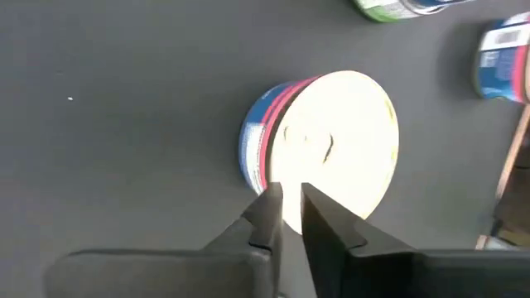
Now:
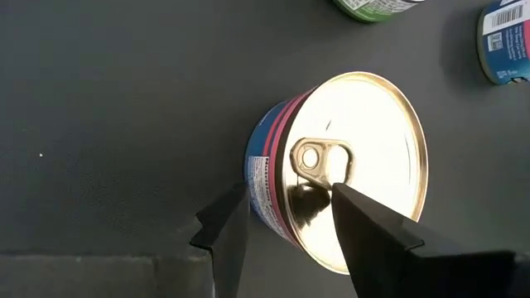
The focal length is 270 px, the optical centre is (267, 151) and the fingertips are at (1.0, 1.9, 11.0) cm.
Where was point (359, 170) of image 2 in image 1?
[336, 154]
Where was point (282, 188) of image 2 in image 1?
[271, 159]
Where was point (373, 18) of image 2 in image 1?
[381, 19]
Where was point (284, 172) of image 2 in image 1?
[274, 146]
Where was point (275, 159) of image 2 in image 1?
[269, 135]
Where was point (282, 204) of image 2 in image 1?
[268, 171]
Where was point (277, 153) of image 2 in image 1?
[272, 131]
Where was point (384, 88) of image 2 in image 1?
[376, 91]
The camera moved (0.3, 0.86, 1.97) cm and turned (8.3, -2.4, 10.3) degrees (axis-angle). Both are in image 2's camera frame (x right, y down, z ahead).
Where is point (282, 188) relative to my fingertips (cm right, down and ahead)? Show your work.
Same point in image 1: (271, 159)
Lens distortion: small
Without the rotation = (271, 159) rotated by (-8.3, 2.4, -10.3) degrees = (287, 197)
Shift in y = 197 - 188 = 9 px, too small to triangulate
Depth by eye ≈ 9.7 cm
Right of the camera = (x - centre x) * depth / focal length = (282 - 267) * 9.7 / 270 = 0.5 cm
Down from the camera = (y - centre y) * depth / focal length = (188 - 151) * 9.7 / 270 = 1.3 cm
From the fingertips = (right, down, depth) - fingertips = (0.5, 1.3, 9.7) - (1.0, 1.9, 11.0) = (-0.5, -0.6, -1.3) cm
Between the fingers? yes
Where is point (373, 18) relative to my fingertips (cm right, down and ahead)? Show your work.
Same point in image 1: (381, 19)
Lens distortion: small
Without the rotation = (381, 19) rotated by (-8.3, 2.4, -10.3) degrees = (366, 45)
Shift in y = 45 - 18 = 27 px
Pixels from centre = 45 - 151 = -106 px
Depth = (focal length * move down - pixels from centre * move ahead) / shift = (270 * 0.86 - (-106) * 1.97) / 27 = (232.2 - (-208.82)) / 27 = 441.02 / 27 = 16.3 cm
Right of the camera = (x - centre x) * depth / focal length = (373 - 267) * 16.3 / 270 = 6.4 cm
Down from the camera = (y - centre y) * depth / focal length = (18 - 151) * 16.3 / 270 = -8.0 cm
From the fingertips = (right, down, depth) - fingertips = (6.4, -8.0, 16.3) - (1.0, 1.9, 11.0) = (5.4, -9.9, 5.3) cm
Between the fingers? no
